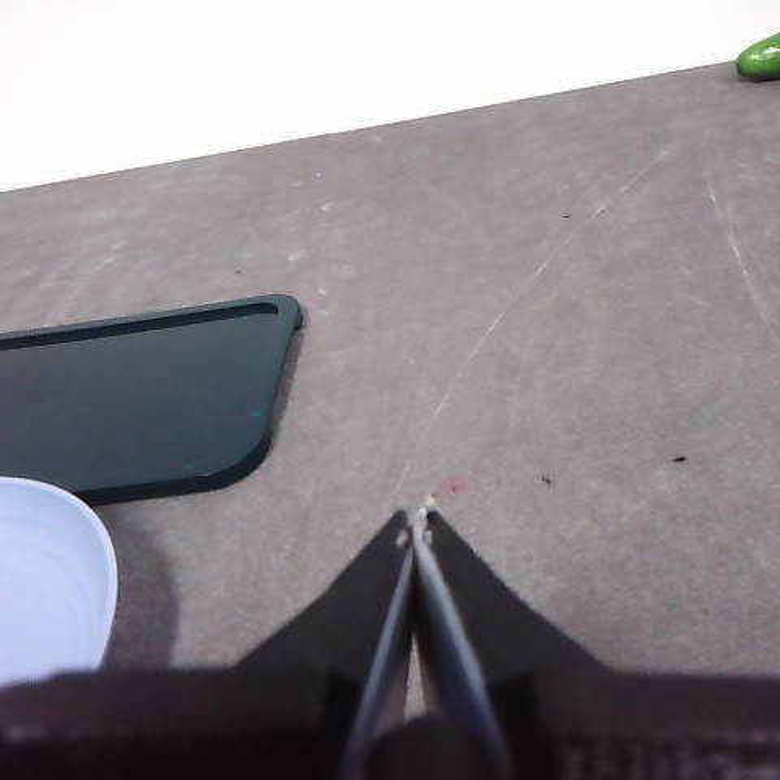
**Question:** How far off are the gripper fingertips from the black tray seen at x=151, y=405? Use cm. Format: JSON
**Answer:** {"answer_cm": 28.7}

**Question:** How far off are the gripper fingertips from the plate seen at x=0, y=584? Use cm. Format: JSON
**Answer:** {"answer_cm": 24.6}

